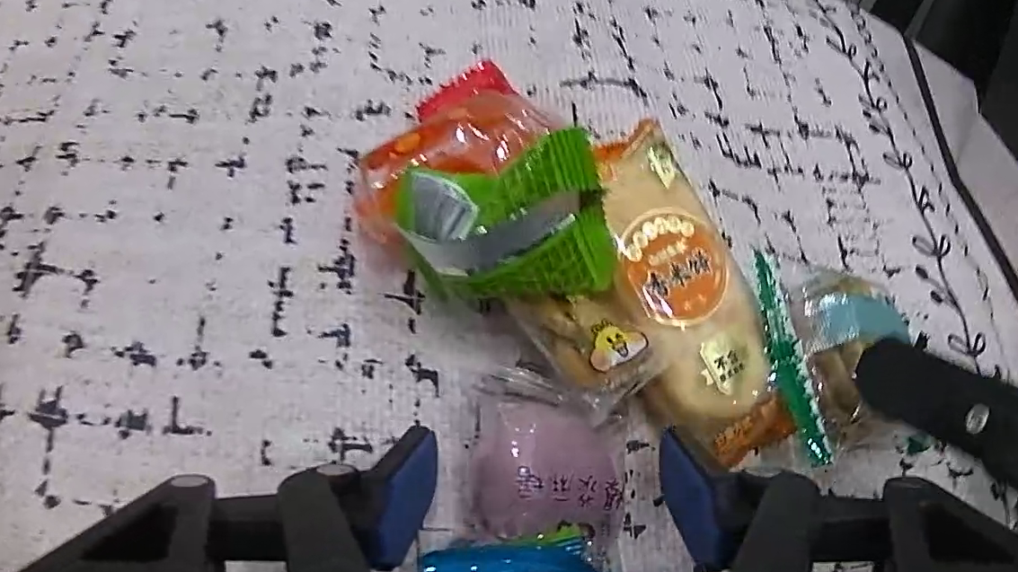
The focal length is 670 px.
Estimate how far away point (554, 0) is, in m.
0.261
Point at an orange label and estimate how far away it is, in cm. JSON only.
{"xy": [674, 259], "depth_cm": 17.9}
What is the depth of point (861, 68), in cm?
29.7
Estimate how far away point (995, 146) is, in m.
0.273
